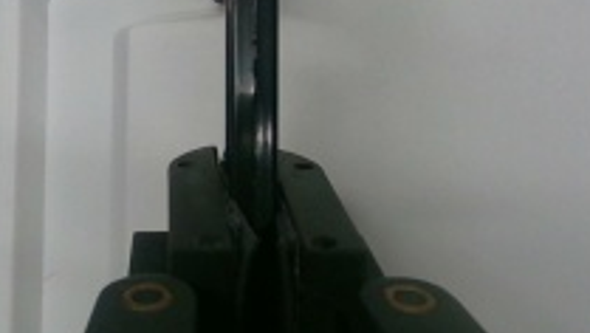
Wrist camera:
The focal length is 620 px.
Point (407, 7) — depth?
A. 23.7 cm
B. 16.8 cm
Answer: B
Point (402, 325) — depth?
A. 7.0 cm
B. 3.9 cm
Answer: A
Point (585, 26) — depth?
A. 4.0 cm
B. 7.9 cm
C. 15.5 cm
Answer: C
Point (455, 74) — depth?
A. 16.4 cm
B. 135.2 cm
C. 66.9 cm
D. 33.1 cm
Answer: A
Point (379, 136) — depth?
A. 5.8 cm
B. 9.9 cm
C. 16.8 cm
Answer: C
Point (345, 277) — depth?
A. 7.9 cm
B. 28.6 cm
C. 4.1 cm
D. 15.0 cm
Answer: A
